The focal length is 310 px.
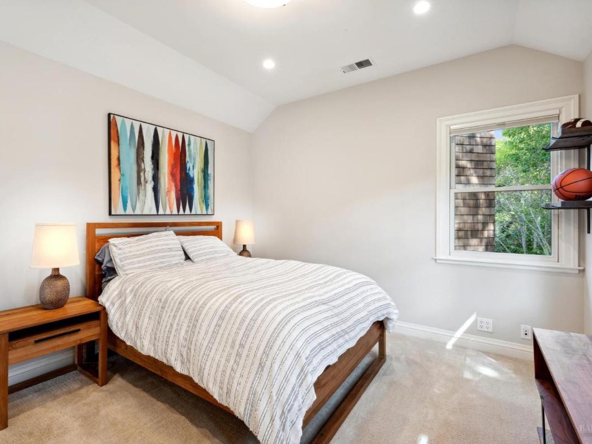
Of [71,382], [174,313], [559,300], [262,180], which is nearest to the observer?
[174,313]

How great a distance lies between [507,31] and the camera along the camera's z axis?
2623 millimetres

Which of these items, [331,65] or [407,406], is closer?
[407,406]

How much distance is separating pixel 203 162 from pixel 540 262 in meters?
3.47

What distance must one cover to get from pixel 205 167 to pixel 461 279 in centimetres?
299

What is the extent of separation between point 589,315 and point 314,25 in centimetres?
304

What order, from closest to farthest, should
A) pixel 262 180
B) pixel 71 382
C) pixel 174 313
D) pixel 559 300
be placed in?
pixel 174 313, pixel 71 382, pixel 559 300, pixel 262 180

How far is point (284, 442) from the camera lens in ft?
4.51

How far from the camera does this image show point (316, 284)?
220 centimetres

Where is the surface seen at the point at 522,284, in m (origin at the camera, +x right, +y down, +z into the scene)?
(1.96, 0.55, 2.83)

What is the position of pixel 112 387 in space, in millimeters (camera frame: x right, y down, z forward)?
(-1325, 1194, 2212)

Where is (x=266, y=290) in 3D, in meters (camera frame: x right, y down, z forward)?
(-0.19, 0.43, 1.97)

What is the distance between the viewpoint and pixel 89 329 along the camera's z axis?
7.18ft

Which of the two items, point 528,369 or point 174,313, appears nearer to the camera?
point 174,313

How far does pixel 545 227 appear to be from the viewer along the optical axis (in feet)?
9.26

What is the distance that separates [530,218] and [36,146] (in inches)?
163

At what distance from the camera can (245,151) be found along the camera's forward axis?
14.4ft

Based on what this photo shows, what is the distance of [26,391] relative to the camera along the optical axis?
2148 millimetres

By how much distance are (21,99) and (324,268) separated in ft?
8.68

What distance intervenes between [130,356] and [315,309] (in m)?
1.47

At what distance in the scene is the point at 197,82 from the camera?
3303mm

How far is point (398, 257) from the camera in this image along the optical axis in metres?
3.38
